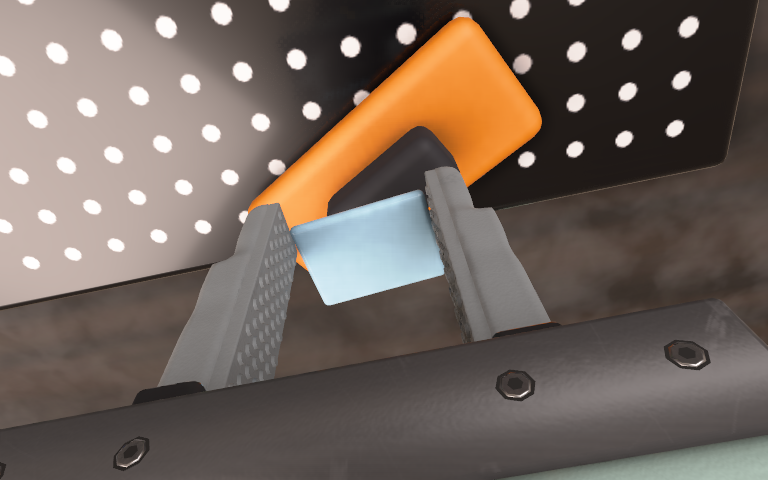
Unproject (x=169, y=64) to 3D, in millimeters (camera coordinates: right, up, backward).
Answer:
(-87, 71, -192)

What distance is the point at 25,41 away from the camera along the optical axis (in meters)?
0.185

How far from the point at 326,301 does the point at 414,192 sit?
51mm

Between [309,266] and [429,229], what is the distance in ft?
0.137

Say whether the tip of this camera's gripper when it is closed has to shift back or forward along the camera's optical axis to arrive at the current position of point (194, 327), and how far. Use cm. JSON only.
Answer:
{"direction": "back", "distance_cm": 5.0}

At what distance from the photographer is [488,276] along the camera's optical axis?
96 millimetres

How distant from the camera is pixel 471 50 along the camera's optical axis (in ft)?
0.583

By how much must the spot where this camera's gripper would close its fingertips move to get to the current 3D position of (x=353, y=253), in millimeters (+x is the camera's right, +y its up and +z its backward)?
(-2, -13, -4)

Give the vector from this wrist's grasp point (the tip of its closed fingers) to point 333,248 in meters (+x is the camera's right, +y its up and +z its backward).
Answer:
(-0.008, -0.011, -0.002)

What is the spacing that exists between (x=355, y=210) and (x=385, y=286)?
1.23 inches

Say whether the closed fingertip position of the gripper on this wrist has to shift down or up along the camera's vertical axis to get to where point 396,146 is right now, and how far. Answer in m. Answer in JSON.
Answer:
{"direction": "up", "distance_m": 0.028}

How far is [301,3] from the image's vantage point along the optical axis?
0.599 ft

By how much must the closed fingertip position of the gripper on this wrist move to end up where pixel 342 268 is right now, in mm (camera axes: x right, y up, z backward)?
(-6, -18, -7)

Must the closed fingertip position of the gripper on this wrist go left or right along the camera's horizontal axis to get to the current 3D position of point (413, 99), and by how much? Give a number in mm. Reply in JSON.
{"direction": "right", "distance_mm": 20}

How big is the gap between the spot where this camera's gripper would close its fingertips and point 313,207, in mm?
63

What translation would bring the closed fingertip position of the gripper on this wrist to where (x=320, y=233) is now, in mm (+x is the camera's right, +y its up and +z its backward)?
(-12, -7, 1)

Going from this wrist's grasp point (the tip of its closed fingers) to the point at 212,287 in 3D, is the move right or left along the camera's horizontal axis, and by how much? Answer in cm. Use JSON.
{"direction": "left", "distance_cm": 3.3}

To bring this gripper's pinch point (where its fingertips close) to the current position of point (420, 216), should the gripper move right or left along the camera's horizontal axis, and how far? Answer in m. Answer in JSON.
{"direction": "right", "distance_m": 0.020}

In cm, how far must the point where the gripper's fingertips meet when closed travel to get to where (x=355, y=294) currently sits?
3.1

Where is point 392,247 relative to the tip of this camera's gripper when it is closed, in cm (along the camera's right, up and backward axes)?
(1.1, -1.1, -0.3)
